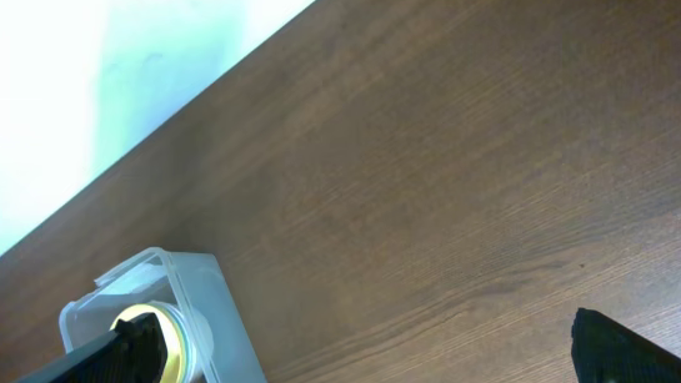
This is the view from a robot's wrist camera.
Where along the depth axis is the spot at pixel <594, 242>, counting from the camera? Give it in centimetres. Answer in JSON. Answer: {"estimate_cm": 37.0}
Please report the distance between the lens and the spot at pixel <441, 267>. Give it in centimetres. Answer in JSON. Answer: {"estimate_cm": 42.6}
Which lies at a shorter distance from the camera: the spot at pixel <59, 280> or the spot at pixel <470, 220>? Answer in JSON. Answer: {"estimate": "spot at pixel <470, 220>"}
